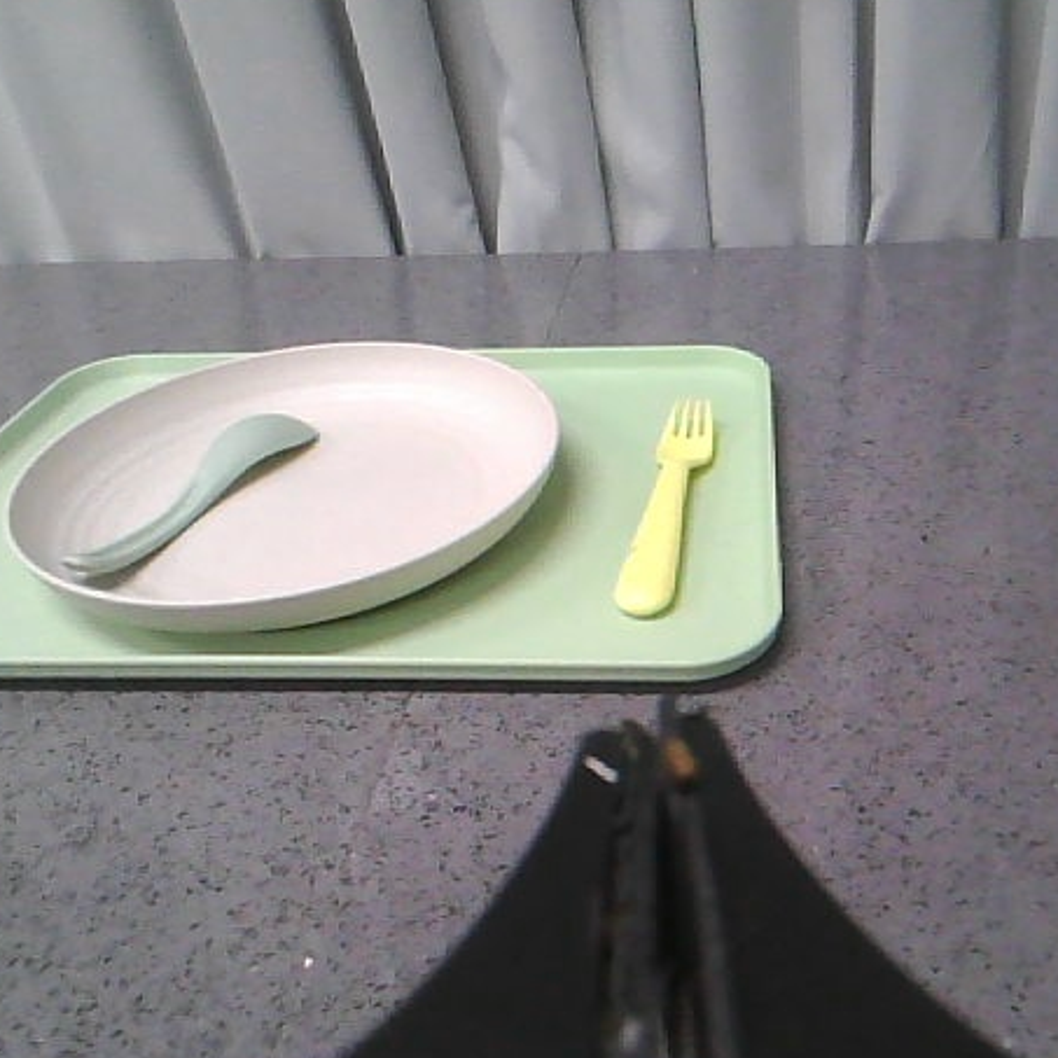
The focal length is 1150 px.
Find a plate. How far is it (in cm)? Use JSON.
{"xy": [428, 465], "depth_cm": 53.2}
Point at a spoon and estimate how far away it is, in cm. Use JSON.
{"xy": [251, 442], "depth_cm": 52.9}
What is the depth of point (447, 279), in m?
0.767
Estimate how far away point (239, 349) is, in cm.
67.9
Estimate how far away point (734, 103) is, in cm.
73.9
